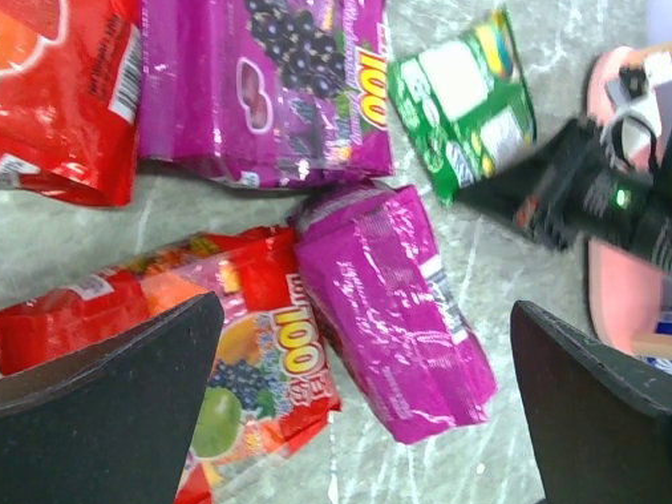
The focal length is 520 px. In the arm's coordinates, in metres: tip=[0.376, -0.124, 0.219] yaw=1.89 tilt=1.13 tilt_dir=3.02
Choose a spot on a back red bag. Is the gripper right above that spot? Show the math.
Back red bag: at (49, 16)
Going straight down, the gripper lands at: (140, 293)
Error right in the image ≈ -0.062 m
Error up in the image ≈ 0.118 m
Image right, in the arm's axes = (cos(yaw), sin(yaw)) = (cos(1.89), sin(1.89)) = (-0.314, 0.949)
Image up, in the arm's axes = (-sin(yaw), cos(yaw)) = (-0.949, -0.314)
Move = error right · image right + error up · image up = -0.062 · (-0.314, 0.949) + 0.118 · (-0.949, -0.314) = (-0.093, -0.096) m
Goal = tip + move = (0.376, -0.124) + (-0.093, -0.096) = (0.283, -0.220) m
Distance to move = √((-0.093)² + (-0.096)²) = 0.134 m
Lined up (within 0.02 m)? 0.134 ≥ 0.02, so no
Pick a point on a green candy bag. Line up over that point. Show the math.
Green candy bag: at (460, 97)
Going straight down, the gripper lands at: (140, 293)
Error right in the image ≈ 0.244 m
Error up in the image ≈ 0.168 m
Image right, in the arm's axes = (cos(yaw), sin(yaw)) = (cos(1.89), sin(1.89)) = (-0.314, 0.949)
Image up, in the arm's axes = (-sin(yaw), cos(yaw)) = (-0.949, -0.314)
Move = error right · image right + error up · image up = 0.244 · (-0.314, 0.949) + 0.168 · (-0.949, -0.314) = (-0.236, 0.179) m
Goal = tip + move = (0.376, -0.124) + (-0.236, 0.179) = (0.140, 0.055) m
Distance to move = √((-0.236)² + 0.179²) = 0.296 m
Lined up to begin with (within 0.02 m)? 0.296 ≥ 0.02, so no
